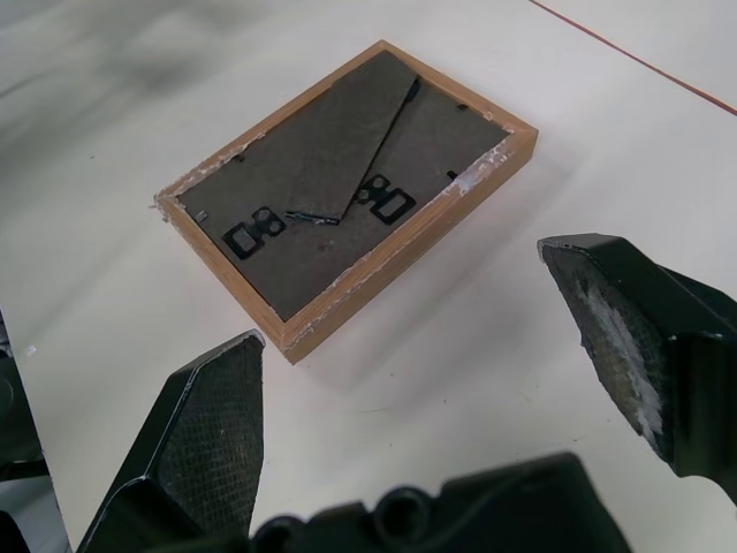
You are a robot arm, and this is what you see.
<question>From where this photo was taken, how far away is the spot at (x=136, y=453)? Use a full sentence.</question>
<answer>The camera sees the spot at (x=136, y=453) at a depth of 6.7 centimetres.</answer>
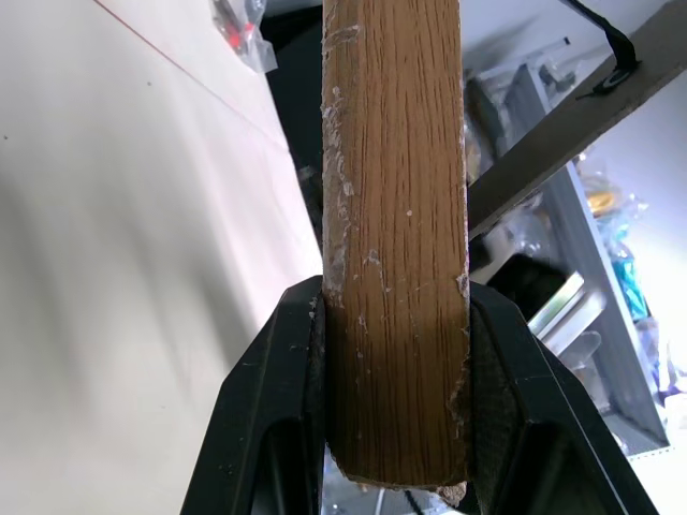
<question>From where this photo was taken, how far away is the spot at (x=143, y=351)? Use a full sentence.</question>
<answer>The camera sees the spot at (x=143, y=351) at a depth of 22.1 centimetres.</answer>
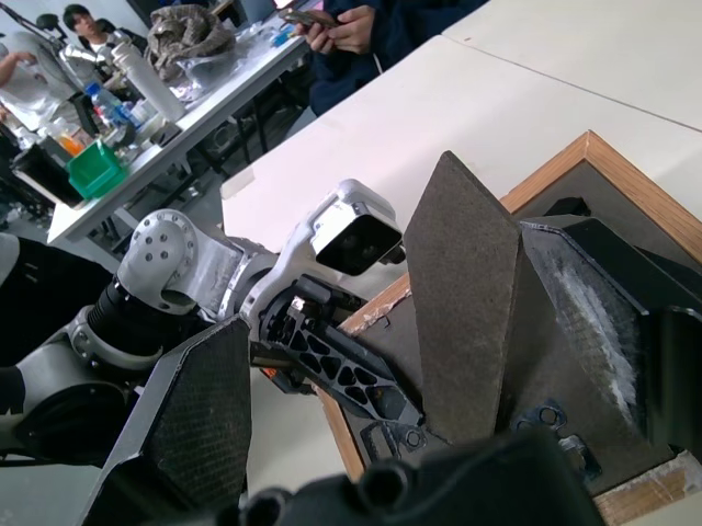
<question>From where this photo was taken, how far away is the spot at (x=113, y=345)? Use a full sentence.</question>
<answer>The camera sees the spot at (x=113, y=345) at a depth of 29.5 centimetres.</answer>
